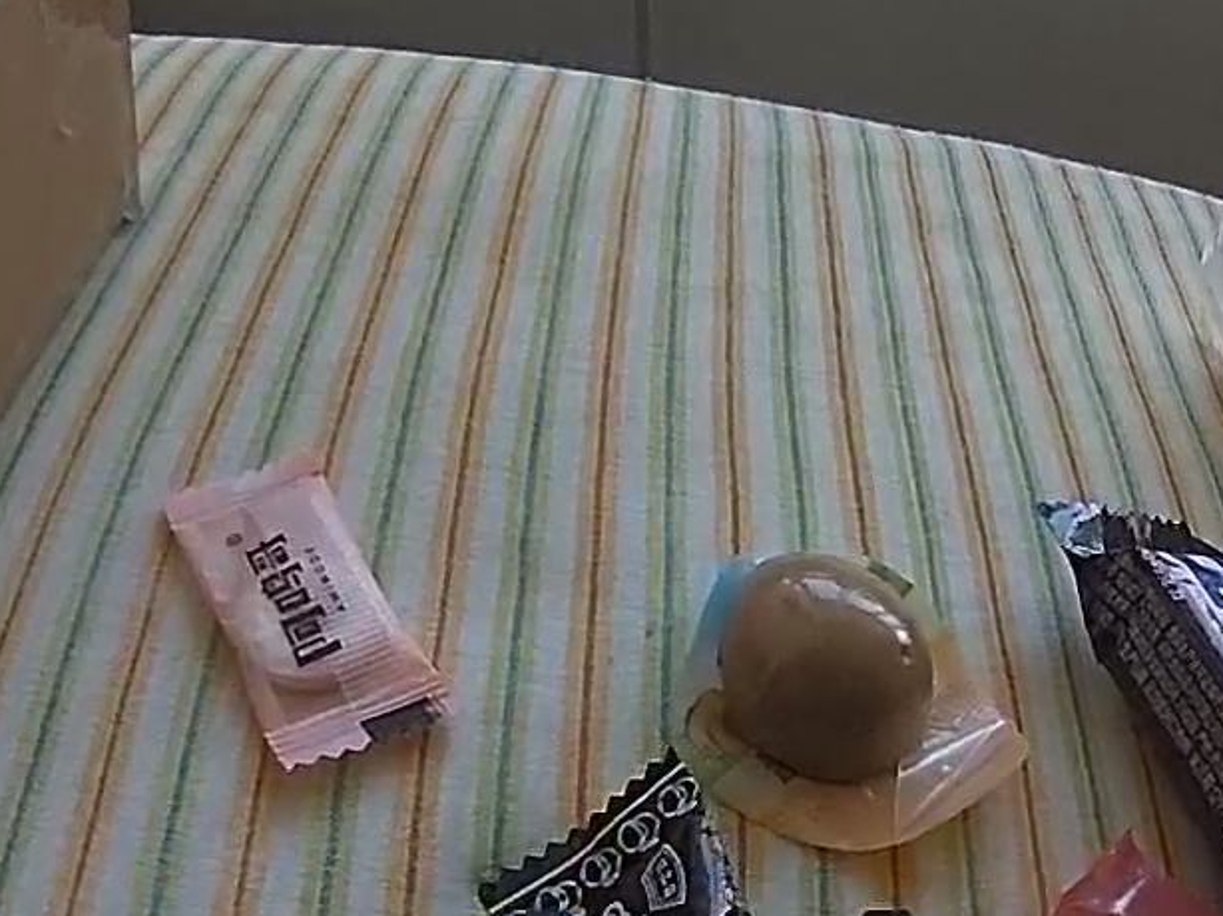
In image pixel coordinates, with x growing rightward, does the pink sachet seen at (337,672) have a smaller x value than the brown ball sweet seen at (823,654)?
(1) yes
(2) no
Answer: (1)
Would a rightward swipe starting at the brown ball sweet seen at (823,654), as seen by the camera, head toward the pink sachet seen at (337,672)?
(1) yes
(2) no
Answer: (2)
